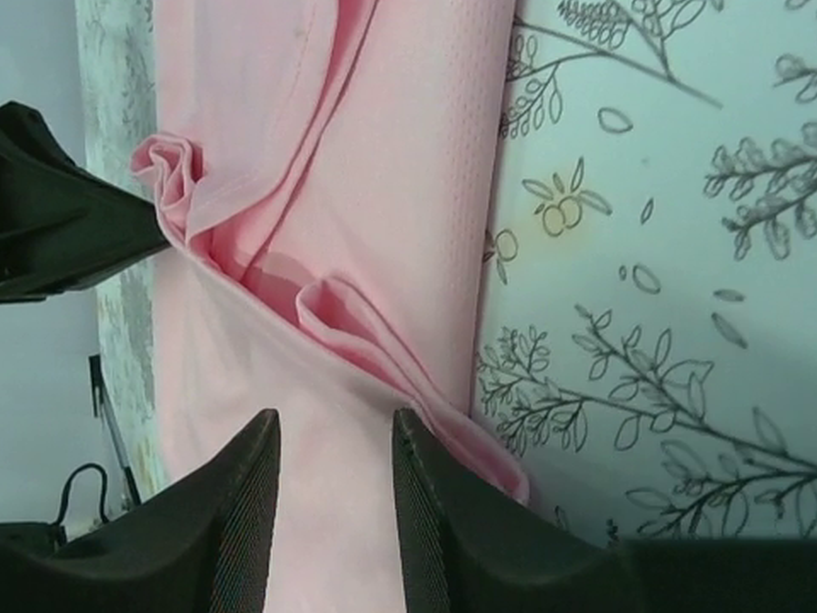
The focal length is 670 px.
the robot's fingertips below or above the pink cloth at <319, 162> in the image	Below.
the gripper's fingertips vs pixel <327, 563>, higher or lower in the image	Higher.
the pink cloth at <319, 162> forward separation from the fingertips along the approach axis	0.061 m.
